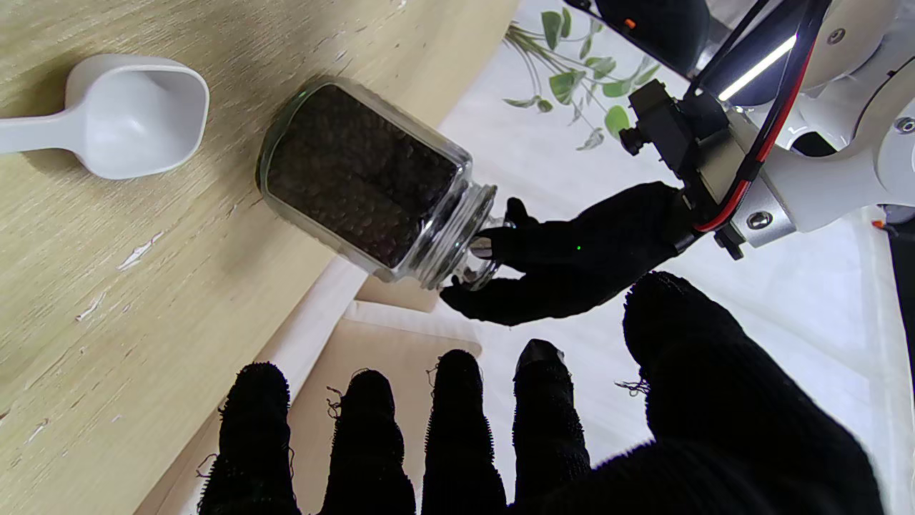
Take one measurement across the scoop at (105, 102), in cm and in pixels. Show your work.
True size ≈ 4.1 cm
Edge pixels: (99, 177), (109, 54)
Apparent size = √((109 − 99)² + (177 − 54)²) = 123 px
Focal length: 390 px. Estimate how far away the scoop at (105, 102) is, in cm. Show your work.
Depth = focal length × true size / apparent size = 390 × 4.1 / 123 = 13.0 cm
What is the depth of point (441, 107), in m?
0.72
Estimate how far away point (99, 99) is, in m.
0.13
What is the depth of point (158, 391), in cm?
32.0
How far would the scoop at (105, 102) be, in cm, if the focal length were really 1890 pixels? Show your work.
Depth = focal length × true size / apparent size = 1890 × 4.1 / 123 = 63.0 cm
